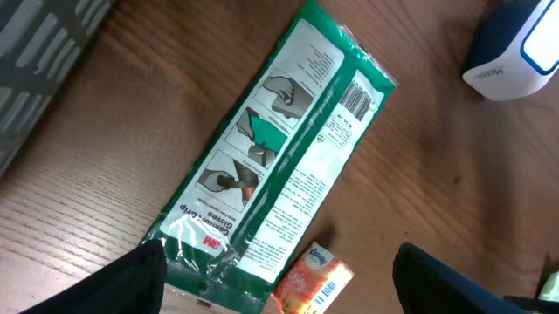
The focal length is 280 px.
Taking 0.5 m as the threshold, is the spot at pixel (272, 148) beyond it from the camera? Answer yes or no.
no

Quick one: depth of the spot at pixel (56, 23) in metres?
around 0.14 m

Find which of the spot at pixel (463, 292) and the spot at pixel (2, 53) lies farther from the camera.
the spot at pixel (2, 53)

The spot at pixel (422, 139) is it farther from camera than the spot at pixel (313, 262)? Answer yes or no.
yes

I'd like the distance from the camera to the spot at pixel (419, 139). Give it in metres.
around 0.36 m

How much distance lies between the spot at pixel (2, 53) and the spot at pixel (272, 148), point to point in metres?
around 0.20 m

